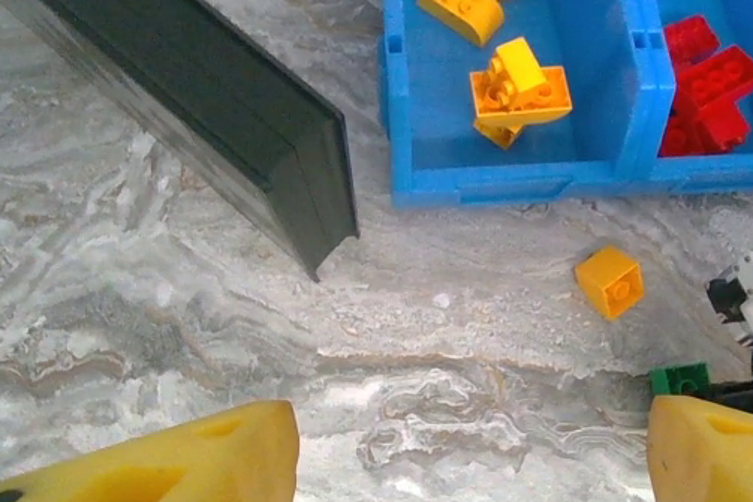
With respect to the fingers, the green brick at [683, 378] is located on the right.
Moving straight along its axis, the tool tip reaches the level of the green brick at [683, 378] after 224 mm.
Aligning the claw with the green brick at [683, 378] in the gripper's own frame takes 137 mm right and 186 mm down.
